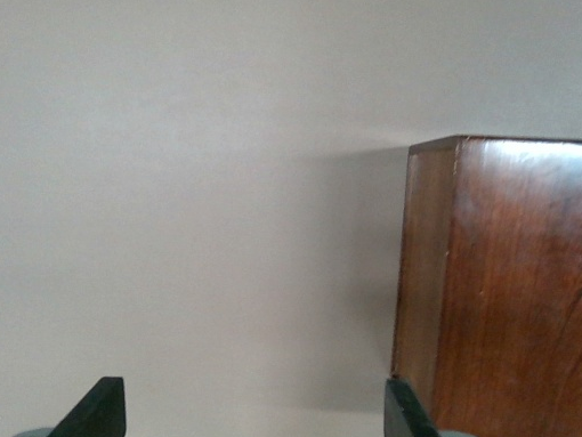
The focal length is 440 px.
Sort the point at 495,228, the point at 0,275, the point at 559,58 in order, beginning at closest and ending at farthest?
the point at 495,228
the point at 559,58
the point at 0,275

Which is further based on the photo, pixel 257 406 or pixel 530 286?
pixel 257 406

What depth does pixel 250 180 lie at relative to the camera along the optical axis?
2.107ft

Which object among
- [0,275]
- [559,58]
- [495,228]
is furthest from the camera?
[0,275]

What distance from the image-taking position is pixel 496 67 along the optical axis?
0.61m

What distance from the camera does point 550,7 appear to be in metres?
0.60

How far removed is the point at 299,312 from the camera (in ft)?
2.17

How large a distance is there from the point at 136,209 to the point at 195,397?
1.010 ft

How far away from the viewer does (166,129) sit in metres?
0.64

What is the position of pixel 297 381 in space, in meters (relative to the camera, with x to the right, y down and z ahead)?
(0.010, 0.252, 0.672)

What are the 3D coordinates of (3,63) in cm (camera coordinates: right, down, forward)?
(-41.9, -22.6, 64.0)

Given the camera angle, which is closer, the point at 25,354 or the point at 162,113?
the point at 162,113

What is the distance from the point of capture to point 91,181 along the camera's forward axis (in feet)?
2.14

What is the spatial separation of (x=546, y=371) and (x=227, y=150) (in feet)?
1.55

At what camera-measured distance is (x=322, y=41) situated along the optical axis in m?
0.62

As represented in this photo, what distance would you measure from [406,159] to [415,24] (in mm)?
180

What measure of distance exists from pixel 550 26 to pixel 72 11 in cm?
65.8

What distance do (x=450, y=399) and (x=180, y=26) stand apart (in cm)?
58.1

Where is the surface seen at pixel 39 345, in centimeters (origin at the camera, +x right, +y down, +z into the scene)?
(-40.1, 20.2, 68.4)

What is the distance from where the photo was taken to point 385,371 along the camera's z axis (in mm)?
664

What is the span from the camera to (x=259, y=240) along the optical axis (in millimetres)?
651

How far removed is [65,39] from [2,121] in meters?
0.15

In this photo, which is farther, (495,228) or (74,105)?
(74,105)
